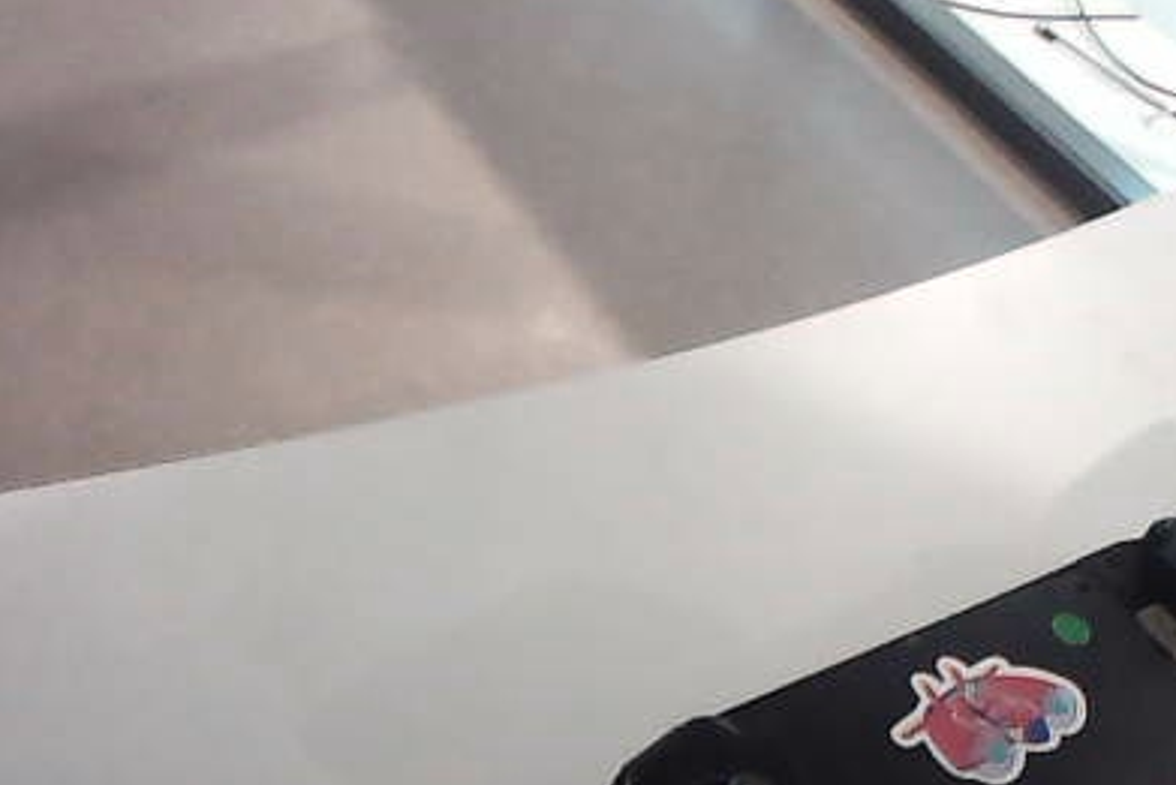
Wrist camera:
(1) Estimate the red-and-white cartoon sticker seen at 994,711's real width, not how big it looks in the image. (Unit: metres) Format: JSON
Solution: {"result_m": 0.034}
